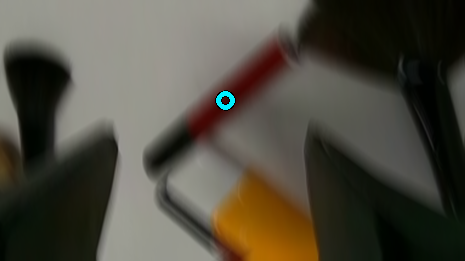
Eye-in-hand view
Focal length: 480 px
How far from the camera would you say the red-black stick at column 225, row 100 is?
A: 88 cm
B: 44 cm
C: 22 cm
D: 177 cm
C: 22 cm
